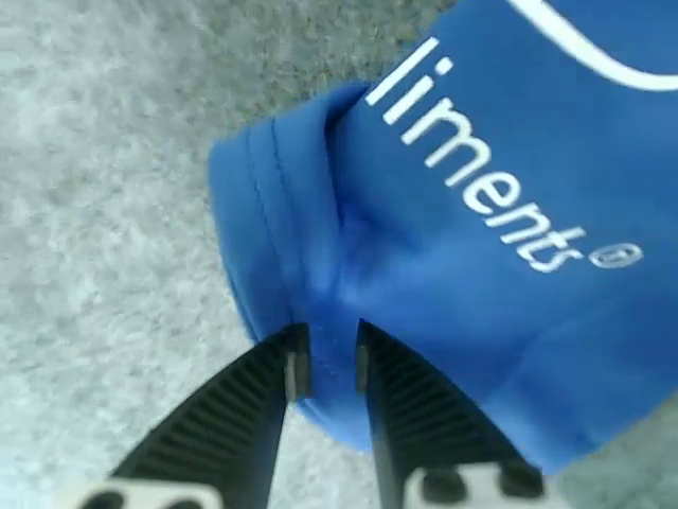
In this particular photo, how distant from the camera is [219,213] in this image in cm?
13.2

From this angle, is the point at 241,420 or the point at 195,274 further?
the point at 195,274

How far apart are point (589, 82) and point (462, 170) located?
38 millimetres

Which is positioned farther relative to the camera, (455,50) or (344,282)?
(344,282)

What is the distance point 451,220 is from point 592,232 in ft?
0.135

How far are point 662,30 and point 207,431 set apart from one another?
0.140m

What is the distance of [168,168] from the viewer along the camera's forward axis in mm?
131

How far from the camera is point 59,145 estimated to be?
0.420ft

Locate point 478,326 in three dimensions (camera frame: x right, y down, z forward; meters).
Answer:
(0.043, 0.021, 0.145)

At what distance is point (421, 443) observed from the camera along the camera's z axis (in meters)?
0.087

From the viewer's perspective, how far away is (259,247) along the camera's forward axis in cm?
13.4

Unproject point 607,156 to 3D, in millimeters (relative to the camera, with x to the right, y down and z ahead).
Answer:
(73, -27, 130)

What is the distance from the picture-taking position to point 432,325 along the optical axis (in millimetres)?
142

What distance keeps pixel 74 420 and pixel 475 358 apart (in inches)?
5.36

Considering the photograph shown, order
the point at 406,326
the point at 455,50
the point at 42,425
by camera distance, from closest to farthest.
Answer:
the point at 455,50 → the point at 406,326 → the point at 42,425

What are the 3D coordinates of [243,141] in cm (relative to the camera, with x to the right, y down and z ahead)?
(-2.5, -3.1, 12.7)

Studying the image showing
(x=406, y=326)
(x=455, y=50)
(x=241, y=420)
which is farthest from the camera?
(x=406, y=326)

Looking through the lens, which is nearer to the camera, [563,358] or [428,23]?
[428,23]

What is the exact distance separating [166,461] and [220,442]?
10mm

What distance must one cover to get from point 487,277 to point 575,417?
6.1cm

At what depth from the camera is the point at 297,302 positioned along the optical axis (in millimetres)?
142

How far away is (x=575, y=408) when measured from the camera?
160 mm

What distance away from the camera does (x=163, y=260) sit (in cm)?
14.2
